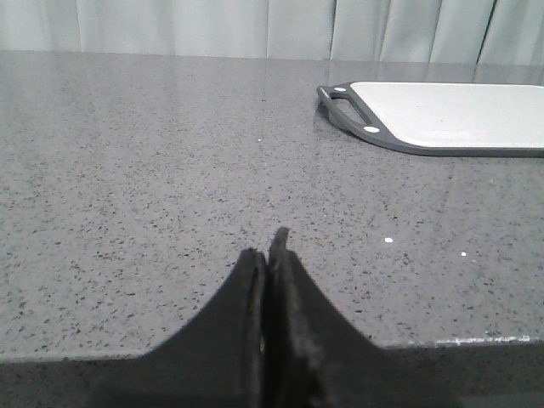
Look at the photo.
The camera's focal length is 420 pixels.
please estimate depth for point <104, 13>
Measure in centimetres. 69.0 cm
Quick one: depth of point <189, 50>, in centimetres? 73.1 cm
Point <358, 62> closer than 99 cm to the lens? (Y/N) Y
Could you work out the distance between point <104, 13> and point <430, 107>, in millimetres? 538 mm
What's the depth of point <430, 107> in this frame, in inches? 19.4 in
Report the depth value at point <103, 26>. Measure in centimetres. 69.9 cm
